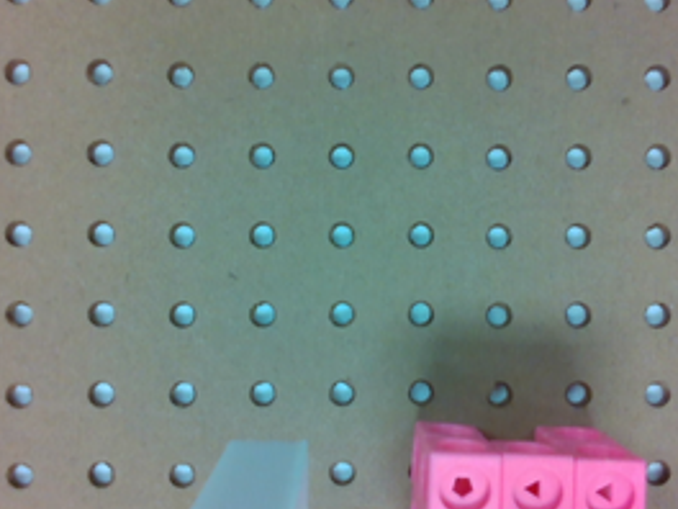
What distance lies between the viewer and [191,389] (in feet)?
0.824

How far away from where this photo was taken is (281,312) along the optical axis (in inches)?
9.84

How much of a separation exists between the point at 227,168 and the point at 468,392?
105 millimetres

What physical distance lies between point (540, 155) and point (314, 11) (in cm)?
8.5

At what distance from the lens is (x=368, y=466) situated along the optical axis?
0.823 ft

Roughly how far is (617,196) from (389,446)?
0.108 metres

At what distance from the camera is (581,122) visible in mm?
252

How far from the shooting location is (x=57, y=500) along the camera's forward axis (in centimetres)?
24.9

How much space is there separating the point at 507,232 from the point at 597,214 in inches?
1.14

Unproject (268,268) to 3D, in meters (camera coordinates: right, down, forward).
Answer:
(-0.022, 0.004, 0.250)

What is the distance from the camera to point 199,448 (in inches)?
9.83

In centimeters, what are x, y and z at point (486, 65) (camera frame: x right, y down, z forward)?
(4.7, -6.0, 25.2)

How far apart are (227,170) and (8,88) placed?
0.072 m

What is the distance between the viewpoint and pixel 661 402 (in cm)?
25.4

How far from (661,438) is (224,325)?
0.473 ft

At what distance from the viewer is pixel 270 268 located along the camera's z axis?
25.0 centimetres

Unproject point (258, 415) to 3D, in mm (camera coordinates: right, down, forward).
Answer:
(-26, 51, 250)

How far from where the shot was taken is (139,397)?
9.82 inches
